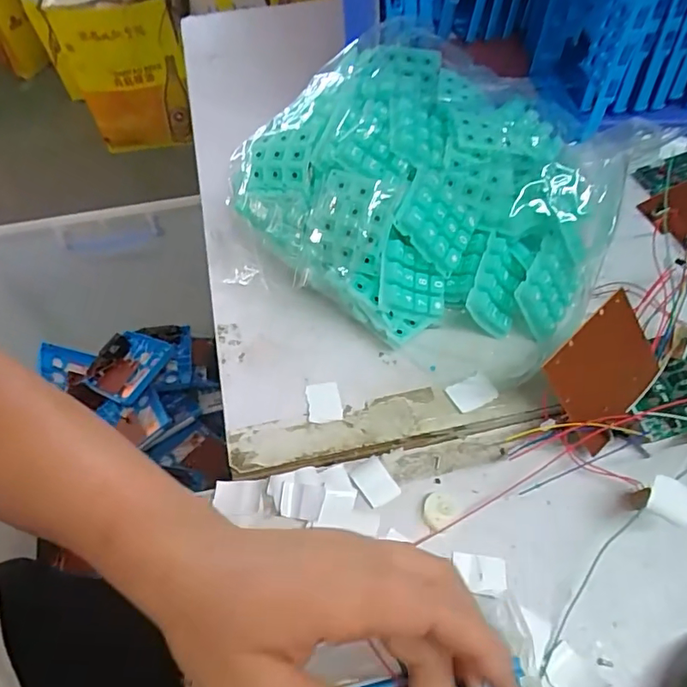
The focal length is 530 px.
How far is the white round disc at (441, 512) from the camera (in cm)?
31.3
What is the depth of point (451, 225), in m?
0.34
